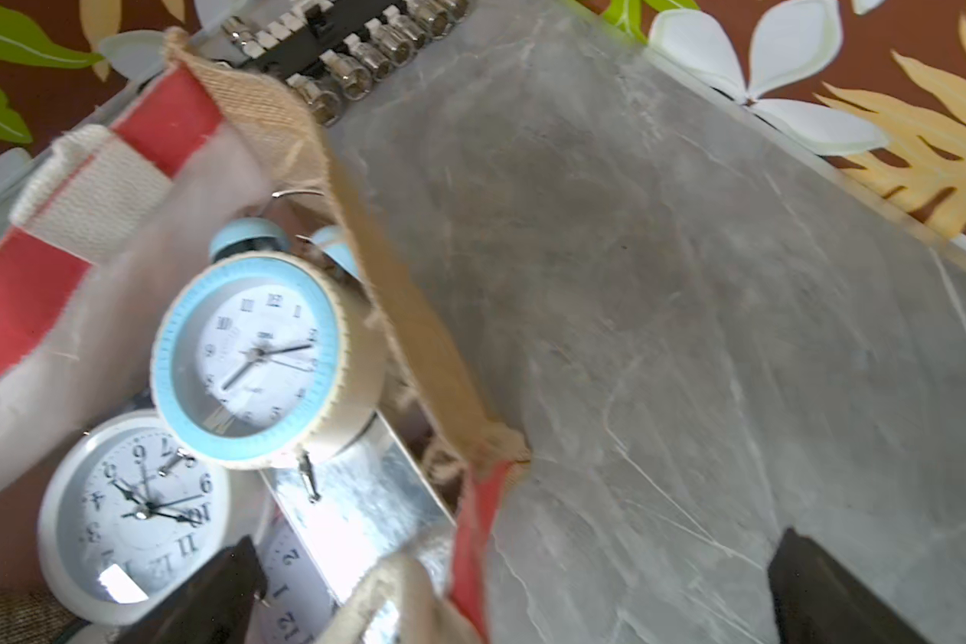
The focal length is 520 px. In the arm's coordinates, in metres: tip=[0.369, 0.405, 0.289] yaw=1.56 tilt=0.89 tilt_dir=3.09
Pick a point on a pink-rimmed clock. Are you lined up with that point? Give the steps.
Pink-rimmed clock: at (290, 586)
Going straight down, the gripper lands at: (485, 542)
Offset right in the picture ~ -0.097 m
Offset up in the picture ~ -0.018 m
Picture right, in the arm's axes = (cos(yaw), sin(yaw)) = (cos(1.56), sin(1.56)) = (0.011, 1.000)
Picture up, in the arm's axes = (-sin(yaw), cos(yaw)) = (-1.000, 0.011)
Move = offset right * picture right + offset up * picture up = -0.097 * (0.011, 1.000) + (-0.018) * (-1.000, 0.011) = (0.017, -0.097) m
New position = tip + move = (0.369, 0.405) + (0.017, -0.097) = (0.386, 0.308) m
Length of the move = sqrt(0.017**2 + (-0.097)**2) = 0.098 m
Lined up (within 0.02 m)? 0.098 >= 0.02, so no
